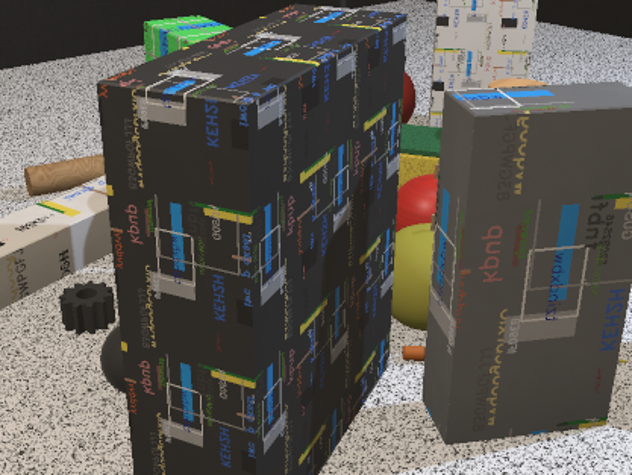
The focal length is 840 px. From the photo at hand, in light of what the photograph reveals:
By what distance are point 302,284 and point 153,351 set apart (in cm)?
6.3

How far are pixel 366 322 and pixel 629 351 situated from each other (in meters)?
0.17

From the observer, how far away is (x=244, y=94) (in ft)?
0.89

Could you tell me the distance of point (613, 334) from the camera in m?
0.41

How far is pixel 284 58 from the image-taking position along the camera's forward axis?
31.5 cm

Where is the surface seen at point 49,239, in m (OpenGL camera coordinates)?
(-0.174, -0.001, -0.547)

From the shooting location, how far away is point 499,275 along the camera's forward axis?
38.3cm

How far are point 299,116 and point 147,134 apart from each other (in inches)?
2.16

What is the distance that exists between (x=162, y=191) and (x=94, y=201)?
320 millimetres

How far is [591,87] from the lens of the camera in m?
0.38

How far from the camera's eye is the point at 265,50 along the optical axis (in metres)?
0.33

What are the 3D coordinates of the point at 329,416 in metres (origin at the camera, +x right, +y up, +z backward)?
(0.006, -0.083, -0.399)

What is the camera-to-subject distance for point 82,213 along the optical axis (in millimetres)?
576

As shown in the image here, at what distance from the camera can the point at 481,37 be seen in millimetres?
743

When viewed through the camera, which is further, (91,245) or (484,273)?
(91,245)
